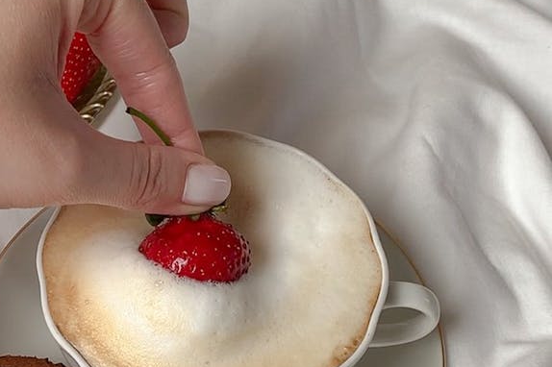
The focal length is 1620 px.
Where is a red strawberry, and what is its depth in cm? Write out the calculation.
Location: (198, 248)
Edges: (141, 240), (250, 257)
Span in the image = √((250 − 141)² + (257 − 240)²) = 110 px
True span ≈ 3.4 cm
Distance = focal length × true span / span in the image = 1620 × 3.4 / 110 = 50.1 cm
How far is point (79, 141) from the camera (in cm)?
47.3
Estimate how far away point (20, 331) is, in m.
0.549
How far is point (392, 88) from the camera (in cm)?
64.1
